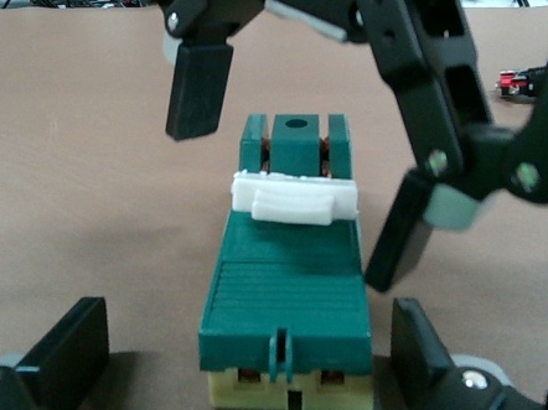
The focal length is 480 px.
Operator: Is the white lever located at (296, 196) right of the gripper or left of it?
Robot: right
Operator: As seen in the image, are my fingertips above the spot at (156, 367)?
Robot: yes
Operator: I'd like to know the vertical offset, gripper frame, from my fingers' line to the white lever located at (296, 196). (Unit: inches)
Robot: 1.9 up
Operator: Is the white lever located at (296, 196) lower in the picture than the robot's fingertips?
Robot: no
